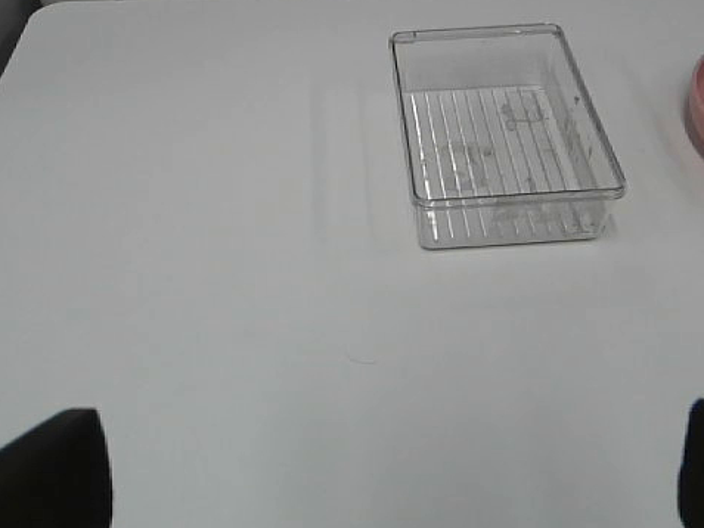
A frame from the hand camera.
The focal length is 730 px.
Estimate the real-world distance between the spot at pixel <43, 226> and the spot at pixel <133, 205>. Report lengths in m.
0.059 m
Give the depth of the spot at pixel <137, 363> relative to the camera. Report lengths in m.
0.428 m
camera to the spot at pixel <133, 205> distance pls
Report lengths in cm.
51.6 cm
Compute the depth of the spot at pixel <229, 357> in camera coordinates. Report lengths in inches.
16.9 in
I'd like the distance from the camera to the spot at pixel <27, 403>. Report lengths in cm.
41.4 cm
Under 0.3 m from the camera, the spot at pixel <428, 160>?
no
